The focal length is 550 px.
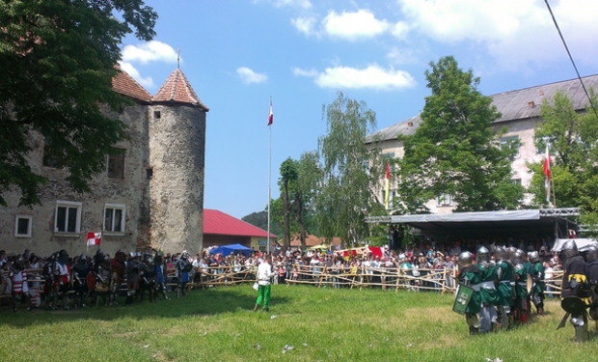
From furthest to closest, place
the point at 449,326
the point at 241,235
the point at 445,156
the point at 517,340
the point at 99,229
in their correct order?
1. the point at 241,235
2. the point at 445,156
3. the point at 99,229
4. the point at 449,326
5. the point at 517,340

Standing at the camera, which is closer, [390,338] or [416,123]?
[390,338]

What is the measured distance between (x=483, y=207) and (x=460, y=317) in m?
22.4

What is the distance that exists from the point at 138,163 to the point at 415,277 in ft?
58.5

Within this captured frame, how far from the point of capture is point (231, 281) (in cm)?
2738

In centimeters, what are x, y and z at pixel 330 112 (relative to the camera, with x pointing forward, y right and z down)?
(4150, 238, -521)

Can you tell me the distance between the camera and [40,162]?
90.6 feet

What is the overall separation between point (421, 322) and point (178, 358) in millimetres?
6572

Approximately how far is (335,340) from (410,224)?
20898 millimetres

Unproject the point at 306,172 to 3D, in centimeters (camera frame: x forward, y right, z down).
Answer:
(4297, 57, -68)

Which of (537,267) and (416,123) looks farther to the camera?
(416,123)

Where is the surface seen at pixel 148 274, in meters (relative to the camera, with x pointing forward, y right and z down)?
(20.47, -5.66, 3.51)

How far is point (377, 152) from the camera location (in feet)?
137

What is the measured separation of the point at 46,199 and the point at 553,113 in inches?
1289

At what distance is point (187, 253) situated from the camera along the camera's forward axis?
2998 cm

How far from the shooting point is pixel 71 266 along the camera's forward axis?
62.2 ft

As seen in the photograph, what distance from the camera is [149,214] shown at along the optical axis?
107 feet

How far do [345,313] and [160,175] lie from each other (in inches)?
763

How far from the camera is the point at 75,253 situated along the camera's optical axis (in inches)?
1127

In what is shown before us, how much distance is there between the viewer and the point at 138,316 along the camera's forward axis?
16.1m

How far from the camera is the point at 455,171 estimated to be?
1387 inches

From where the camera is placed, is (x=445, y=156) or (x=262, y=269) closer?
(x=262, y=269)

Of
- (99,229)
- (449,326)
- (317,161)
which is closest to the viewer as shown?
(449,326)
